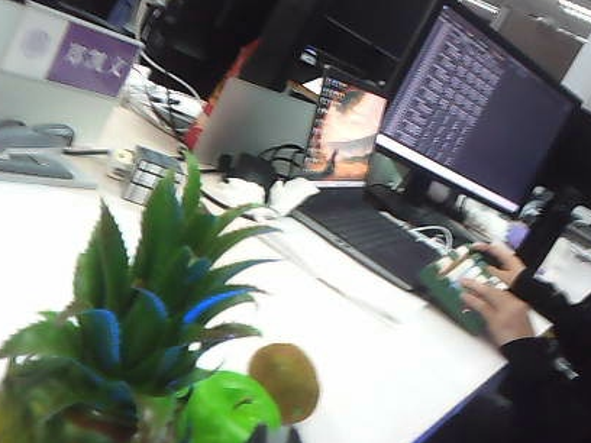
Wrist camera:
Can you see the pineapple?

Yes.

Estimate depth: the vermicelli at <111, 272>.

I can't find the vermicelli in this picture.

